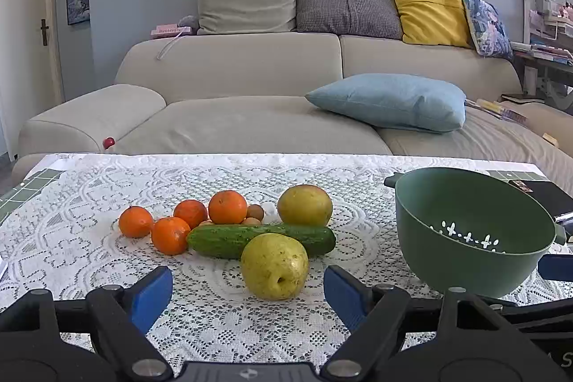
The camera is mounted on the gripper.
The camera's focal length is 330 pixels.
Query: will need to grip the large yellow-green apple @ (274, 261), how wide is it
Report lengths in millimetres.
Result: 60
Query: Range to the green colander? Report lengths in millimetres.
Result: 368
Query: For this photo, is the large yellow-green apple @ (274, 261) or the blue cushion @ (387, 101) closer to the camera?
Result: large yellow-green apple
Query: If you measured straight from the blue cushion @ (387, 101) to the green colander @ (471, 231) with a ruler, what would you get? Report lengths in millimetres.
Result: 529
